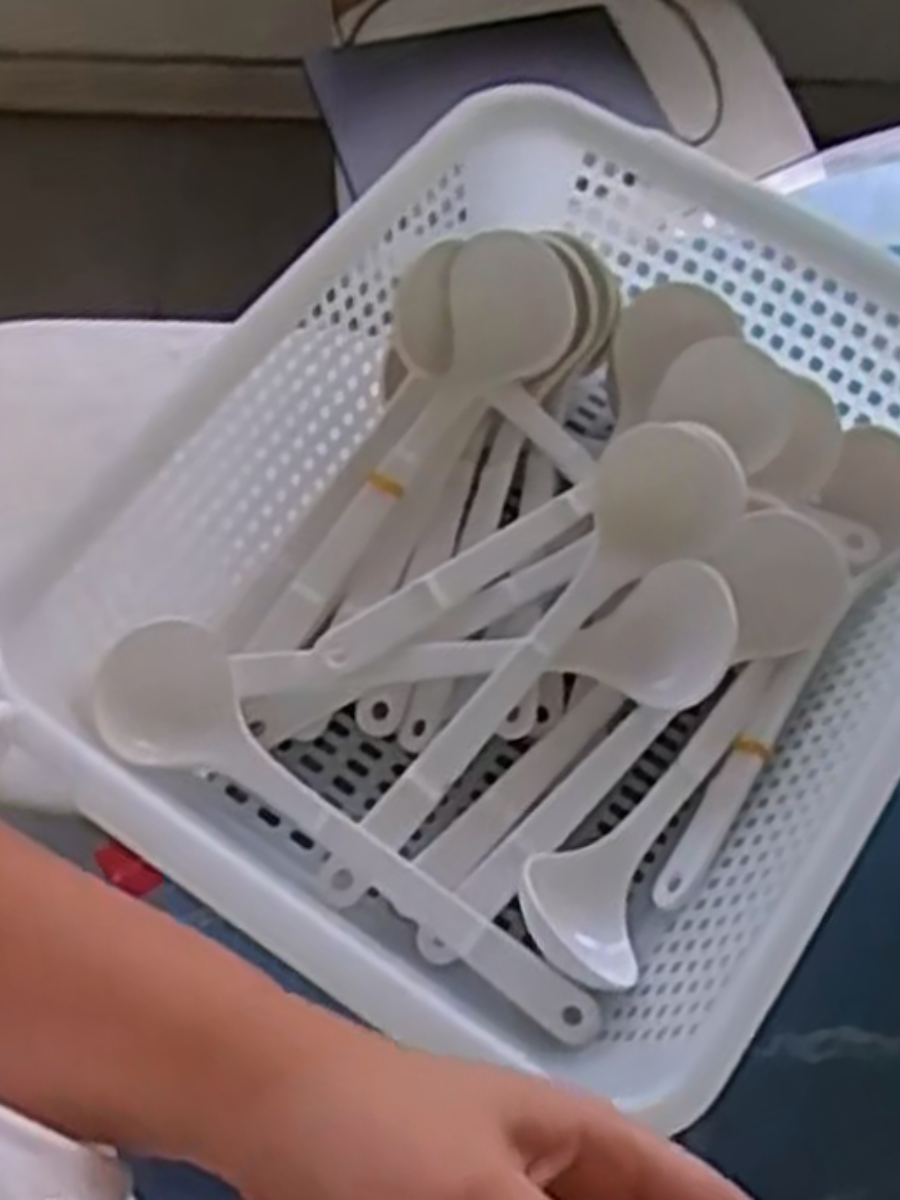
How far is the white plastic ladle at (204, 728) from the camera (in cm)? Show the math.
Endpoints: (133, 629), (561, 1041)
Real span ≈ 26.2 cm
Span in pixels = √((561 - 133)² + (1041 - 629)²) = 594 px
Focal length ≈ 1380 px
Distance from the camera = focal length · real span / span in pixels = 1380 · 26.2 / 594 = 60.9 cm
